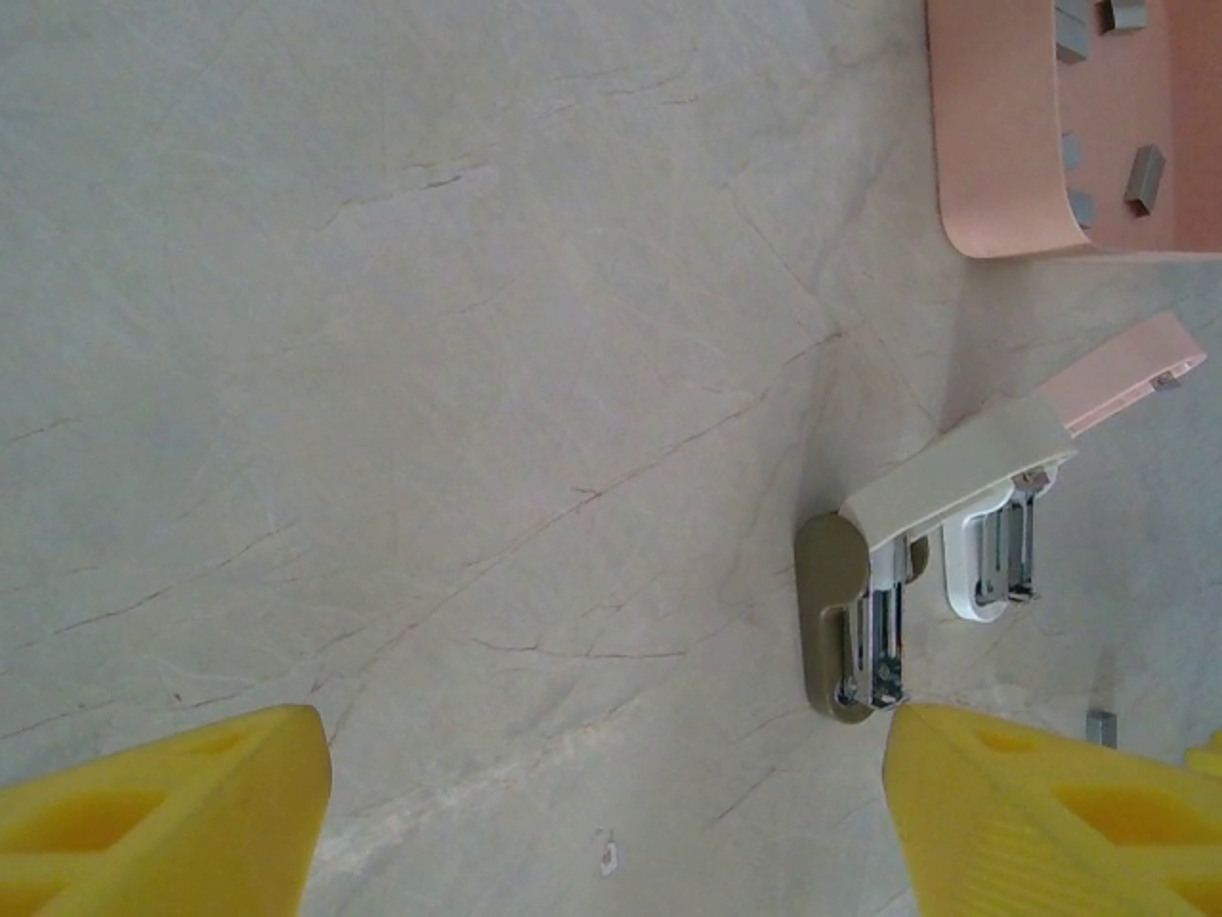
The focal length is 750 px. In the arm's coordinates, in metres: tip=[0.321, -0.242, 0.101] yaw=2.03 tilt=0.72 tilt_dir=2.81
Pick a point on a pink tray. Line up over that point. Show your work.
Pink tray: at (1148, 86)
Going straight down, the gripper lands at: (405, 635)
Offset right in the image ~ 0.319 m
Offset up in the image ~ 0.200 m
Image right, in the arm's axes = (cos(yaw), sin(yaw)) = (cos(2.03), sin(2.03)) = (-0.443, 0.896)
Image up, in the arm's axes = (-sin(yaw), cos(yaw)) = (-0.896, -0.443)
Move = offset right * image right + offset up * image up = 0.319 * (-0.443, 0.896) + 0.200 * (-0.896, -0.443) = (-0.321, 0.197) m
Goal = tip + move = (0.321, -0.242) + (-0.321, 0.197) = (0.000, -0.045) m
Distance to move = sqrt((-0.321)**2 + 0.197**2) = 0.377 m
Lined up before the move (within 0.02 m)? 0.377 >= 0.02, so no
